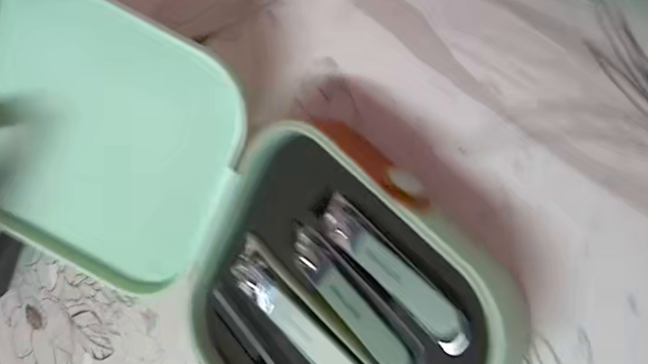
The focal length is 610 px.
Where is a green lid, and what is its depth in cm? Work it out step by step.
Position in the image: (106, 117)
Edges: (19, 238), (136, 15)
Size in the image = √((136 − 19)² + (238 − 15)²) = 252 px
Physical size ≈ 10.2 cm
Depth = focal length × physical size ÷ size in the image = 610 × 10.2 ÷ 252 = 24.7 cm
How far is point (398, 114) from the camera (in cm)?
19.7
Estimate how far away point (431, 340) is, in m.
0.182
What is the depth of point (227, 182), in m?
0.240
